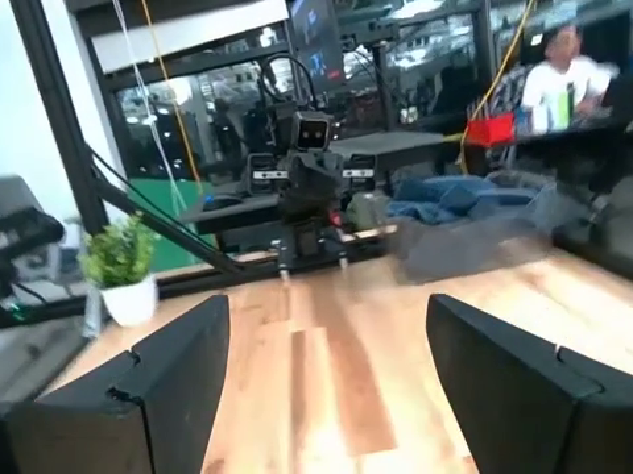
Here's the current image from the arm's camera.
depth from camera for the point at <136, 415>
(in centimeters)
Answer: About 5 cm from the camera.
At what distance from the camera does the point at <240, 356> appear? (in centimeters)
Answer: About 53 cm from the camera.
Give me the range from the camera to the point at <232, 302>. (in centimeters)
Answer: Its depth is about 71 cm.
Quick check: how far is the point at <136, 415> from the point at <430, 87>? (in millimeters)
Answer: It comes to 3906 mm.
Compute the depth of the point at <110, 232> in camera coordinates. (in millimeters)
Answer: I'd say 661 mm.
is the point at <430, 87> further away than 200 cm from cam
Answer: yes
